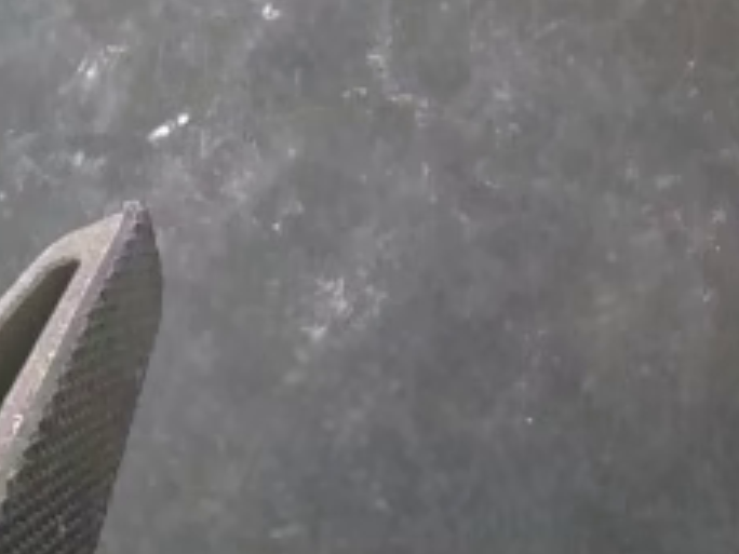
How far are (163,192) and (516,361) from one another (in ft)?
0.314

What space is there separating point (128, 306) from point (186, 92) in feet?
0.484

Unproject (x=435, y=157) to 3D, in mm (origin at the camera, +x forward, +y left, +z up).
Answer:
(231, -15, 26)

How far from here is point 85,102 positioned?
0.269 metres

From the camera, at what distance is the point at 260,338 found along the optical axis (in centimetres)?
23.3

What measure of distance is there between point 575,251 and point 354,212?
0.050 m

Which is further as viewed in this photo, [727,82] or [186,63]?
[186,63]

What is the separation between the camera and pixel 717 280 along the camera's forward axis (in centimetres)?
20.1

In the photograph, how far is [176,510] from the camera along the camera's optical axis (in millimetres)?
228

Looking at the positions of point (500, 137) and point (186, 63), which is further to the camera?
point (186, 63)

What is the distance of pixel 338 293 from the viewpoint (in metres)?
0.229

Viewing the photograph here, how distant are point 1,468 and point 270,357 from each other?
141 mm

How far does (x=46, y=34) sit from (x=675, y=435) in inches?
7.40

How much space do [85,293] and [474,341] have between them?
11.7 centimetres

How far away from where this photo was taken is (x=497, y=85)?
9.06 inches

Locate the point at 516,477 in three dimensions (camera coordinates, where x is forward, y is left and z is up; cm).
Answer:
(20.4, -2.9, -3.9)

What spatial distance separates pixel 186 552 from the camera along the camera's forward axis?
0.225 meters

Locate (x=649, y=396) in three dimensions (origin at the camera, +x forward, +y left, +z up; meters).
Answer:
(0.200, -0.055, -0.023)

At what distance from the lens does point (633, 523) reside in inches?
7.63

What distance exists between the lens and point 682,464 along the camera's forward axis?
0.194 m
